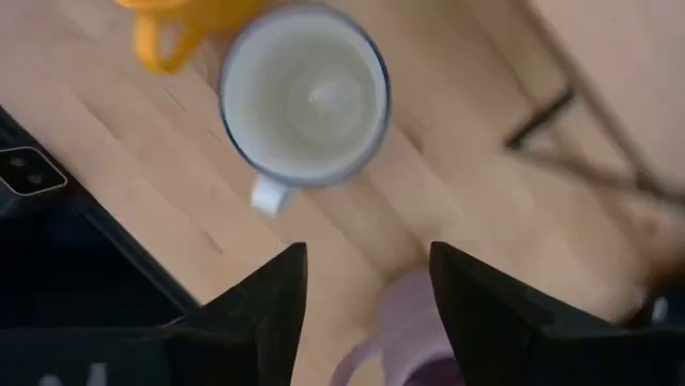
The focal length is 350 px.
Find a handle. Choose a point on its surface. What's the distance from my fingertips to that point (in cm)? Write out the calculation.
Where the fingertips would meet: pixel (374, 254), depth ≈ 10.9 cm
Handle: pixel (270, 191), depth ≈ 19.3 cm
Forward = object depth − fingertip depth = 19.3 − 10.9 = 8.4 cm
Right of the fingertips ≈ -4.9 cm
Down from the fingertips ≈ -2.0 cm
Distance = √(forward² + right² + down²) = √(8.4² + (-4.9)² + (-2.0)²) = 9.9 cm
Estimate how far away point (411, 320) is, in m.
0.229
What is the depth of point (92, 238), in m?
0.315
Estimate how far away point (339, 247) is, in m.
0.297
